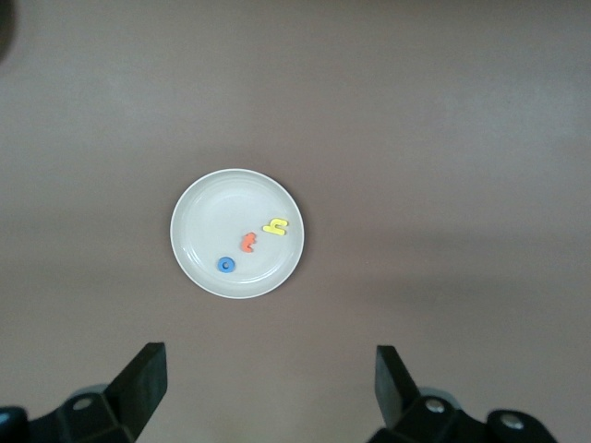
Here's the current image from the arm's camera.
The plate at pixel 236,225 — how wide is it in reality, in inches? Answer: 7.8 inches.
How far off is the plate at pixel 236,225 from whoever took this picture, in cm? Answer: 55.0 centimetres.
